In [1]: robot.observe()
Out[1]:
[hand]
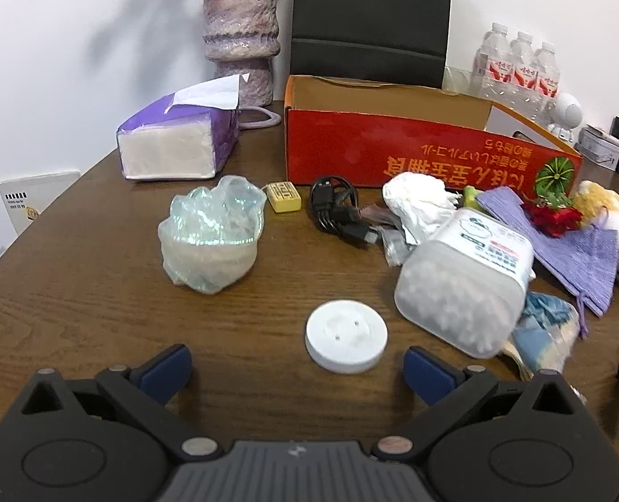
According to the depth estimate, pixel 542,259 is 21 cm from the camera.
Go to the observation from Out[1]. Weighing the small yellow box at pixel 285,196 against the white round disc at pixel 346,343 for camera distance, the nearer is the white round disc.
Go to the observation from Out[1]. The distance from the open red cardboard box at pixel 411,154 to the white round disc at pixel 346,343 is 20 cm.
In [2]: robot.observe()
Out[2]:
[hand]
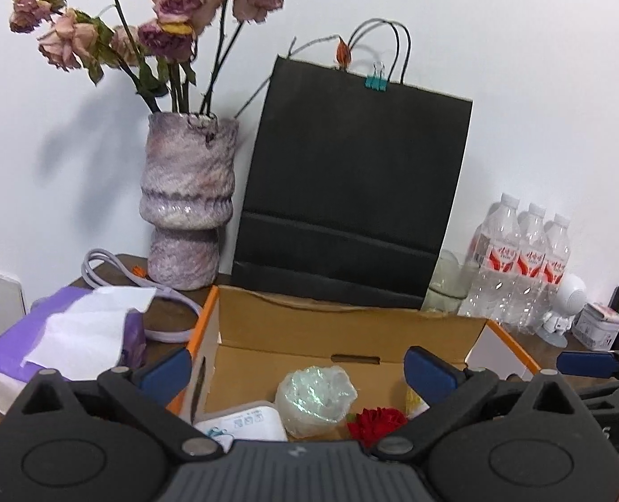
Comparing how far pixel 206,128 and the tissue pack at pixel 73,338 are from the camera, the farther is pixel 206,128.
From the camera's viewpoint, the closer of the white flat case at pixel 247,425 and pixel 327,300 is the white flat case at pixel 247,425.
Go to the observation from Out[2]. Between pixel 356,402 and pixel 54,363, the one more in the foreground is pixel 54,363.
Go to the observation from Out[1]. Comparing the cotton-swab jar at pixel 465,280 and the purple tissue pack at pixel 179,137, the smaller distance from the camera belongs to the cotton-swab jar.
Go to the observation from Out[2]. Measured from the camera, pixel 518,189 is 49 cm away.
